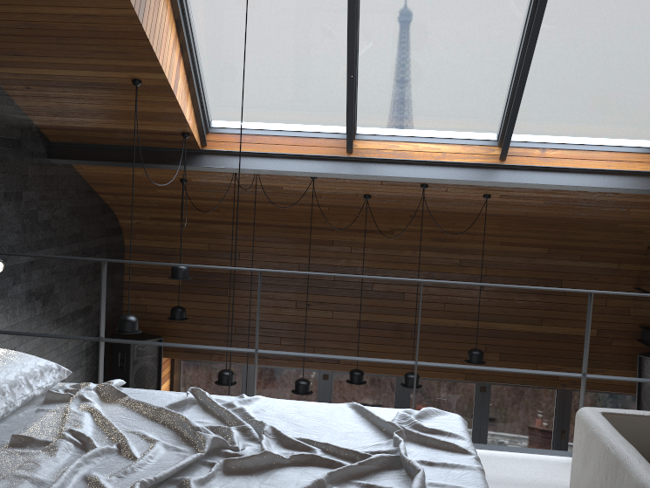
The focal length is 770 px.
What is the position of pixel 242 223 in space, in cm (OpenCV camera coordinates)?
(-94, -23, 871)

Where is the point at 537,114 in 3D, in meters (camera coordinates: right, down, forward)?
(1.77, -1.08, 6.51)

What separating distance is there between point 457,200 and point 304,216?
1712 millimetres

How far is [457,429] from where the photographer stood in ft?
8.60

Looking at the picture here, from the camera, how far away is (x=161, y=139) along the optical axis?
6.67 metres

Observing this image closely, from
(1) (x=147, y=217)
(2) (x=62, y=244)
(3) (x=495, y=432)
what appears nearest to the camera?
(2) (x=62, y=244)

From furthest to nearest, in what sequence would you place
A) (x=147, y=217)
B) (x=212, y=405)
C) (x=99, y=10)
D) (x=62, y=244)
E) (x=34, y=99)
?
(x=147, y=217) → (x=62, y=244) → (x=34, y=99) → (x=99, y=10) → (x=212, y=405)

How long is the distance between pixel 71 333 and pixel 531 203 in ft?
15.4

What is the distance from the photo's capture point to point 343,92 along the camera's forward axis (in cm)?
649

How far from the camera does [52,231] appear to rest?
7.06 meters

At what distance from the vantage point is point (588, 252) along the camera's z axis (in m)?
8.62

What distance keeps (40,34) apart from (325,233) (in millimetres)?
4276

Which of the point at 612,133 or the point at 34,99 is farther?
the point at 612,133

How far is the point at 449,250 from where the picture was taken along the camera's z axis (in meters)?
8.79

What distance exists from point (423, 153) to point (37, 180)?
337 cm

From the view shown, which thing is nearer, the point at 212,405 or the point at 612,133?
the point at 212,405

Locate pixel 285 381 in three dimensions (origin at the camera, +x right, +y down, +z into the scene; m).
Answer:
(-0.49, 1.72, 9.66)

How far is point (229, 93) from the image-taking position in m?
6.60

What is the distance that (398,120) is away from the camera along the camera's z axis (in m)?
6.70

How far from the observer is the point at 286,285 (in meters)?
9.08

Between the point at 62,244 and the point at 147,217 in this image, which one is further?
the point at 147,217

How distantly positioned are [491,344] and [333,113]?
3.72 metres

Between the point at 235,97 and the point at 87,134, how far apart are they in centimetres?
133
